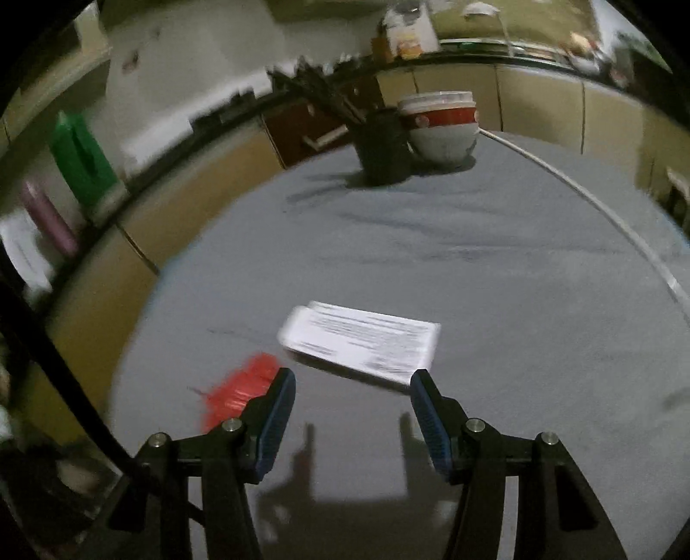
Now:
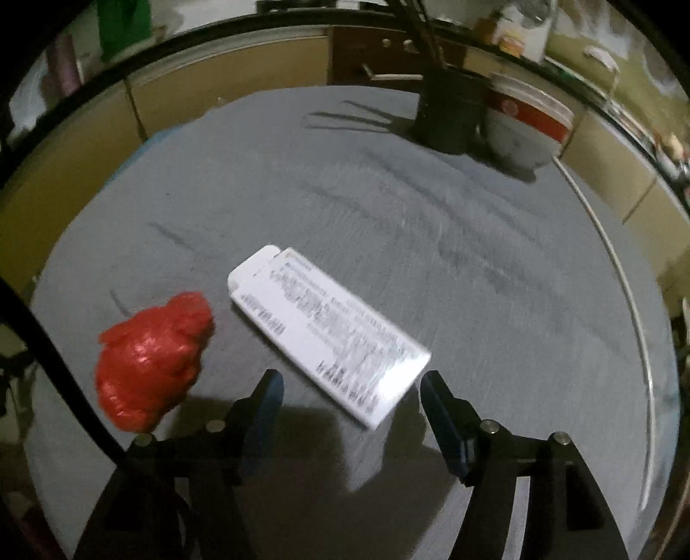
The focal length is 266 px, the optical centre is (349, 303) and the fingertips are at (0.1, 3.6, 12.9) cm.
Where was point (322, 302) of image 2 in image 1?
[351, 324]
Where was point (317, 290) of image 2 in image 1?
[343, 318]
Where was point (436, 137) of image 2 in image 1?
[384, 173]
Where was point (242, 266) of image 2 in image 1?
[283, 327]
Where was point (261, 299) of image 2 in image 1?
[307, 340]
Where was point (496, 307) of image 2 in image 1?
[477, 274]
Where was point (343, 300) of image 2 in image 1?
[364, 317]
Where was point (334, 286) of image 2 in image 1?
[354, 311]
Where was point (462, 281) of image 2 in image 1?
[445, 269]
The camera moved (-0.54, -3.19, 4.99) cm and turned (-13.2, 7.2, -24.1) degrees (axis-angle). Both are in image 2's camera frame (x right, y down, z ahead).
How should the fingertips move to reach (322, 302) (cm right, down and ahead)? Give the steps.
In image 1: (351, 324)
Lens distortion: small
With the camera's turn undone = (351, 324) rotated by (13.2, -7.2, 24.1) degrees = (322, 256)
Parallax in y = 256 - 302 = -46 px
Pixels from centre = 256 - 303 = -47 px
Depth = (focal length * move down - pixels from centre * move ahead) / parallax = (266 * (-3.19) - (-47) * 4.99) / (-46) = (-848.54 - (-234.53)) / (-46) = -614.01 / (-46) = 13.3 cm
Right of the camera = (x - centre x) * depth / focal length = (322 - 349) * 13.3 / 266 = -1.4 cm
Down from the camera = (y - centre y) * depth / focal length = (302 - 303) * 13.3 / 266 = -0.1 cm
Offset = (right, down, depth) - fingertips = (-1.4, -0.1, 13.3) - (0.1, 3.6, 12.9) = (-1.5, -3.7, 0.4) cm
Between the fingers? no
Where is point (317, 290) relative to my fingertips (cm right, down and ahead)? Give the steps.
In image 1: (343, 318)
Lens distortion: small
With the camera's turn undone = (343, 318) rotated by (13.2, -7.2, 24.1) degrees = (317, 247)
Parallax in y = 247 - 290 = -43 px
Pixels from centre = 247 - 303 = -56 px
Depth = (focal length * move down - pixels from centre * move ahead) / parallax = (266 * (-3.19) - (-56) * 4.99) / (-43) = (-848.54 - (-279.44)) / (-43) = -569.1 / (-43) = 13.2 cm
Right of the camera = (x - centre x) * depth / focal length = (317 - 349) * 13.2 / 266 = -1.6 cm
Down from the camera = (y - centre y) * depth / focal length = (290 - 303) * 13.2 / 266 = -0.6 cm
Offset = (right, down, depth) - fingertips = (-1.6, -0.6, 13.2) - (0.1, 3.6, 12.9) = (-1.7, -4.2, 0.3) cm
Between the fingers? no
